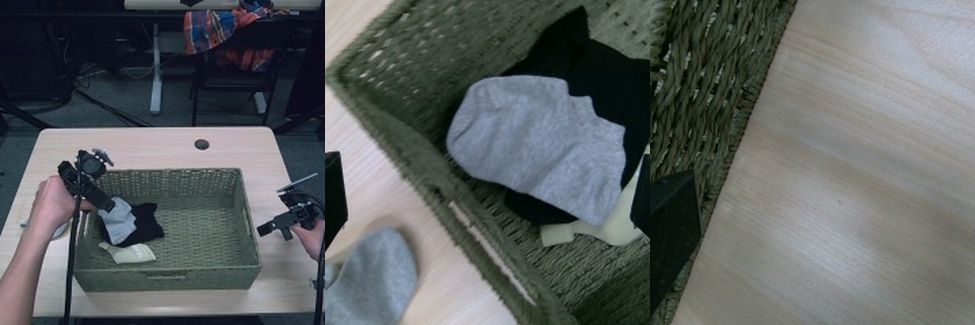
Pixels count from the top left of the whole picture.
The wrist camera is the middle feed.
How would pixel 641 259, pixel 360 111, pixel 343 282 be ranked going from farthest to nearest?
pixel 343 282 > pixel 641 259 > pixel 360 111

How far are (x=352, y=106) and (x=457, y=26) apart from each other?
0.09 m

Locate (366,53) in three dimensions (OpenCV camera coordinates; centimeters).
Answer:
(-6.5, -5.8, 15.3)

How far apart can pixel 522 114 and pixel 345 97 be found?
0.11 metres

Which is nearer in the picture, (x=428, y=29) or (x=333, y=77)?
(x=333, y=77)

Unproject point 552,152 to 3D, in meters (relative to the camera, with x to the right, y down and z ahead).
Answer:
(0.041, -0.007, 0.192)

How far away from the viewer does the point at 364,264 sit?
0.26 metres

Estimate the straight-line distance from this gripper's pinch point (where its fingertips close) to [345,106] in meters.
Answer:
0.09

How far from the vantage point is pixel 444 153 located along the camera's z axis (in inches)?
10.02

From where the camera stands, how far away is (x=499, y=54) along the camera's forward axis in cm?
25.2

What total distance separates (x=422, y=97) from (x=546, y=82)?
0.346 ft

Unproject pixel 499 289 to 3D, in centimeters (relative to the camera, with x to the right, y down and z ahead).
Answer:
(0.5, 5.9, 13.7)

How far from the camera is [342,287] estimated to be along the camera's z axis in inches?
10.40

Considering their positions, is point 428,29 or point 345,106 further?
point 428,29

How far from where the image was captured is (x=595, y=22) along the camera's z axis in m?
0.24

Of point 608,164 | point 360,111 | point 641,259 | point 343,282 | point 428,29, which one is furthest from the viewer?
point 343,282

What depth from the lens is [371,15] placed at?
269 millimetres

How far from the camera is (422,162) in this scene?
17.1 cm

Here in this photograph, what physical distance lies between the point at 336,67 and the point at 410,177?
70 mm

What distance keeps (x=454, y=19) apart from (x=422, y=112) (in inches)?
3.59

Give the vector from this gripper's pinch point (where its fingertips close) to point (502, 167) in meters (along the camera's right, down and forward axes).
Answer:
(0.007, 0.001, 0.080)

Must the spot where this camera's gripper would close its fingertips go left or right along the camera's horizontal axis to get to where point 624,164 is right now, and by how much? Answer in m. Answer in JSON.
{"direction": "right", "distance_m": 0.087}

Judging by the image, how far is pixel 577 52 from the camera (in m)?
0.22

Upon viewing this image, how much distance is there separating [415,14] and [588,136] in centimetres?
12.9

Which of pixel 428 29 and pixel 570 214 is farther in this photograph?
pixel 570 214

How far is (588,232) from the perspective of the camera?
233 mm

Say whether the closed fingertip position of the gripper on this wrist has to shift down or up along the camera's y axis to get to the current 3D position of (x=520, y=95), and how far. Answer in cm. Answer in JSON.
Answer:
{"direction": "up", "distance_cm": 4.6}
